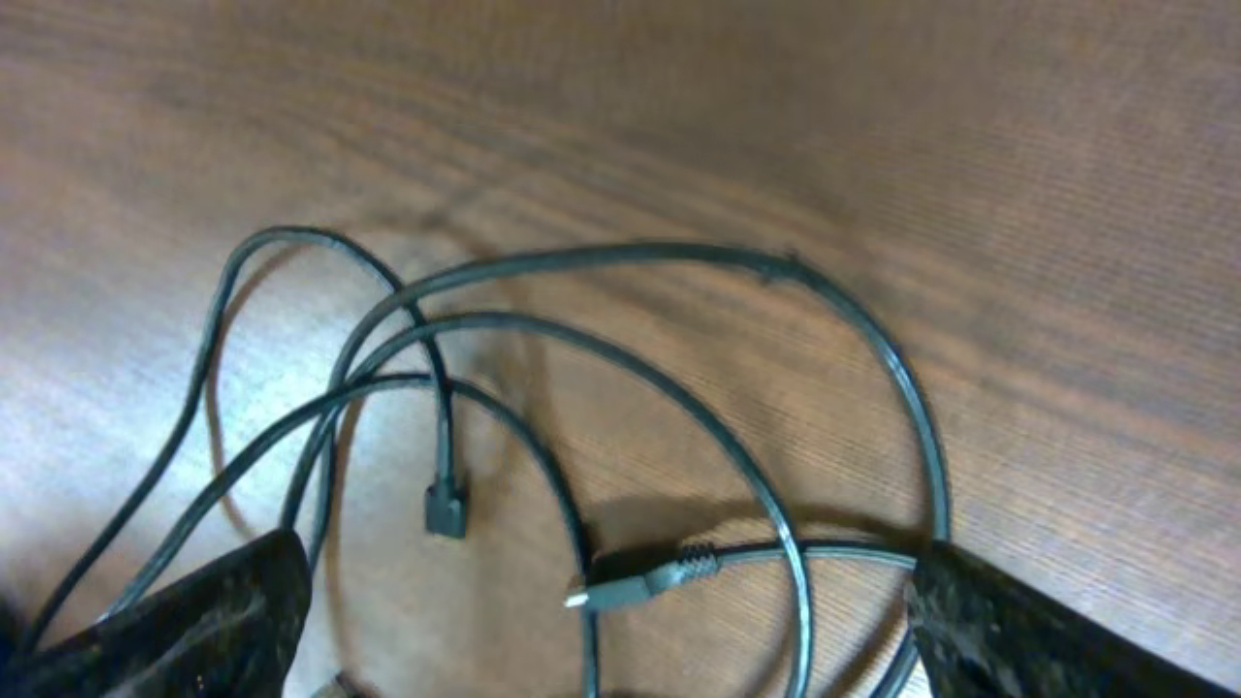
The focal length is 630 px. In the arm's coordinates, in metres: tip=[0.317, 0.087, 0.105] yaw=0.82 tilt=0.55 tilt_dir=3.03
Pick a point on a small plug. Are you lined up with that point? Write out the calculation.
Small plug: pixel (631, 574)
Going straight down, the gripper lands at: (737, 457)
Gap right in the image ≈ -0.033 m
Gap up in the image ≈ -0.039 m
Image right, in the arm's axes = (cos(yaw), sin(yaw)) = (cos(0.82), sin(0.82)) = (0.682, 0.731)
Image up, in the arm's axes = (-sin(yaw), cos(yaw)) = (-0.731, 0.682)
Move = gap right × image right + gap up × image up = -0.033 × (0.682, 0.731) + (-0.039) × (-0.731, 0.682) = (0.006, -0.051) m
New position = tip + move = (0.317, 0.087) + (0.006, -0.051) = (0.323, 0.036) m
Length of the move = √(0.006² + (-0.051)²) = 0.051 m
Lined up (within 0.02 m)? 0.051 ≥ 0.02, so no
